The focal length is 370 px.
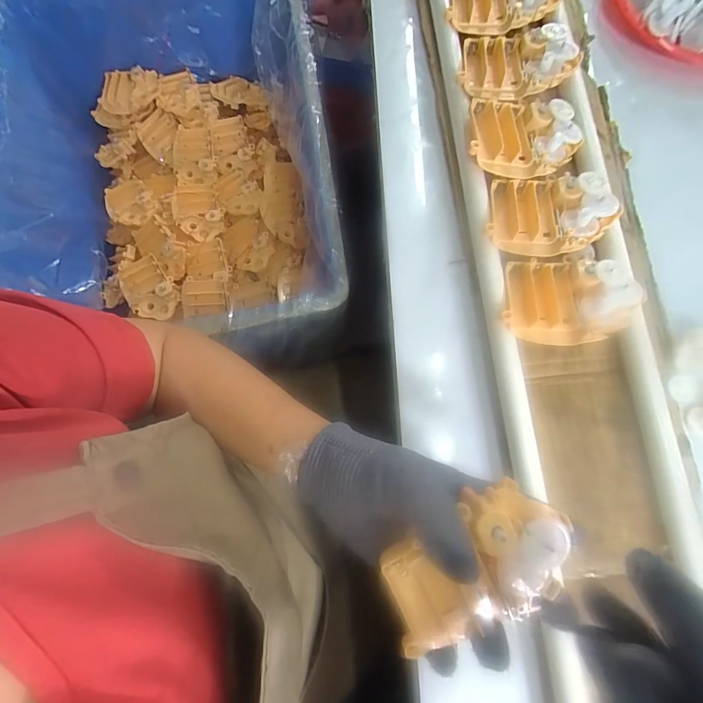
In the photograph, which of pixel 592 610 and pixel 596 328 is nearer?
pixel 592 610

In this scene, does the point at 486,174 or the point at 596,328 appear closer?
the point at 596,328

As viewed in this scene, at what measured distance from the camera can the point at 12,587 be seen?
141 mm

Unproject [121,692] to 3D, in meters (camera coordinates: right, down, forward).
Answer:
(-0.090, 0.133, 0.145)

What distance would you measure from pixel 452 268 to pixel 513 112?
147mm

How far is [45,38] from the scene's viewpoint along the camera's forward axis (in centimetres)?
54.9

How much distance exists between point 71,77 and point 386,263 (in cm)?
64.1

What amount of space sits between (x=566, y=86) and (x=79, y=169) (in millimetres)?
677

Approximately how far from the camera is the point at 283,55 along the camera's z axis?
55.8 cm

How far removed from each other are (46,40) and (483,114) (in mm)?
661

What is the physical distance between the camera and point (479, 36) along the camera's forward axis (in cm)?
34.8

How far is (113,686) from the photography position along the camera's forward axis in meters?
0.145

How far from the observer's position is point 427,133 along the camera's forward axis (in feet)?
1.180

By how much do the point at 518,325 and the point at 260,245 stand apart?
1.380ft

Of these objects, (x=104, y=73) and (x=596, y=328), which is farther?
(x=104, y=73)

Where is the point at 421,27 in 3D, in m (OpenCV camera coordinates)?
(0.071, -0.329, 0.379)

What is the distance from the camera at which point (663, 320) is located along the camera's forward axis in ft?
1.054

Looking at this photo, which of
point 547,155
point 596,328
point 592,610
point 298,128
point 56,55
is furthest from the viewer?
point 56,55

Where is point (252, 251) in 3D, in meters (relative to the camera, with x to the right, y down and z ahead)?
(-0.155, -0.156, 0.584)

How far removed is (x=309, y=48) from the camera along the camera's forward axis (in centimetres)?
46.5

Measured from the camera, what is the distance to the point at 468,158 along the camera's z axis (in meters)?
0.311

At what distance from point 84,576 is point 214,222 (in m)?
0.530

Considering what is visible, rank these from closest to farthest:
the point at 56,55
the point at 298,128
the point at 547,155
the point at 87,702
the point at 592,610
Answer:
the point at 87,702 → the point at 592,610 → the point at 547,155 → the point at 298,128 → the point at 56,55
